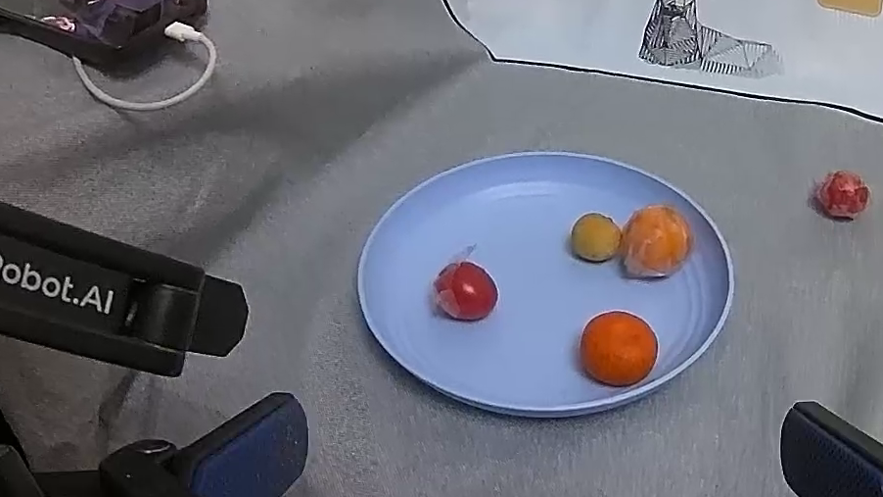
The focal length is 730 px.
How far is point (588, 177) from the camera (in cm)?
45.5
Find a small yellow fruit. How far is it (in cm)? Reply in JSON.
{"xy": [598, 236], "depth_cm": 40.7}
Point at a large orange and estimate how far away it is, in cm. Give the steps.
Pixel: (620, 347)
Endpoints: (580, 349), (657, 349)
Apparent size = 657 - 580 = 77 px
Actual size: about 3.7 cm
Depth = focal length * actual size / apparent size = 730 * 3.7 / 77 = 35.1 cm
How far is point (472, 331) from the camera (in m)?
0.38
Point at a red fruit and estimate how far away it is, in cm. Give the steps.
Pixel: (462, 289)
Endpoints: (441, 271), (489, 313)
Apparent size = sqrt((489 - 441)^2 + (313 - 271)^2) = 64 px
Actual size: about 3.3 cm
Depth = focal length * actual size / apparent size = 730 * 3.3 / 64 = 37.6 cm
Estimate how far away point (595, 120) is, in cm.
53.9
